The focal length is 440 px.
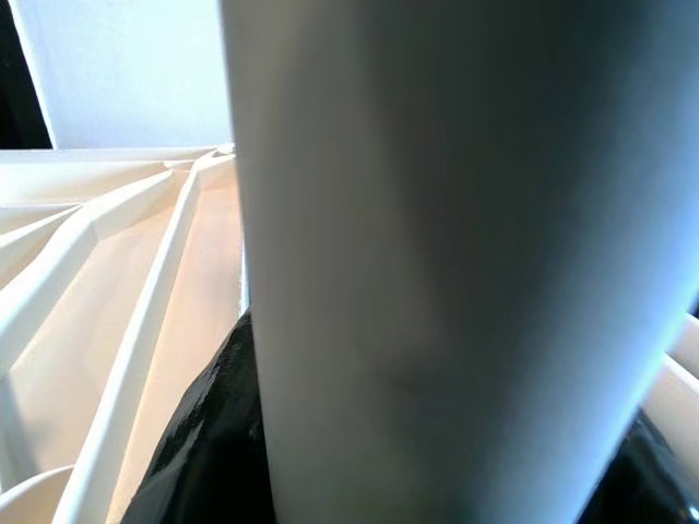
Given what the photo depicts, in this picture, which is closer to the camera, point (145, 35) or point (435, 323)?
point (435, 323)

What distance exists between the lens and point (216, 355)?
0.070 meters

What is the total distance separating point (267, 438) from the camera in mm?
61

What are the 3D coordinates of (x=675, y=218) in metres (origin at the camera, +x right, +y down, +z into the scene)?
(0.035, -0.004, 0.048)

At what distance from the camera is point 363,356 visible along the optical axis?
5.5 cm

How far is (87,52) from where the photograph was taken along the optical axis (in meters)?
0.513

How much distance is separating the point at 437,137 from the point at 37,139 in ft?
2.136

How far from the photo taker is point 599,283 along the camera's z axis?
0.161 feet

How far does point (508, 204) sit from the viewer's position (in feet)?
0.151

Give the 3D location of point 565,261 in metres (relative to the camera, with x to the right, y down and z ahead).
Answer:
(0.023, 0.001, 0.048)

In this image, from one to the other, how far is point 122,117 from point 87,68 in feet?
0.206

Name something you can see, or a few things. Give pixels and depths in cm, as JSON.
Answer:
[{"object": "leg", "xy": [438, 272], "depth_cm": 4.9}]

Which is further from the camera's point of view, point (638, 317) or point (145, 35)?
point (145, 35)

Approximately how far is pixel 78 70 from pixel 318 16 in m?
0.606

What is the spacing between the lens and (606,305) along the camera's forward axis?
50 millimetres

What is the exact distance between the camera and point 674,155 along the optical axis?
0.045m

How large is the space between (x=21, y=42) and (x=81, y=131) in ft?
0.350

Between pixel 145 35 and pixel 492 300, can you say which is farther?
pixel 145 35
